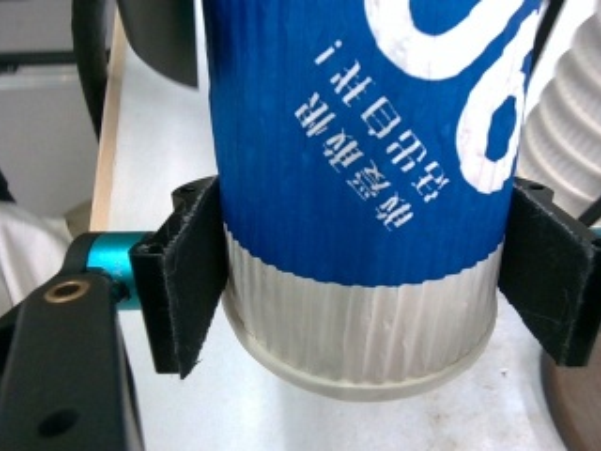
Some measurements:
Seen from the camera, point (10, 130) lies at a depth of 125 cm.
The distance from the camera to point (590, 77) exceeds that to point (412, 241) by 7 cm.
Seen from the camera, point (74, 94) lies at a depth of 133 cm.
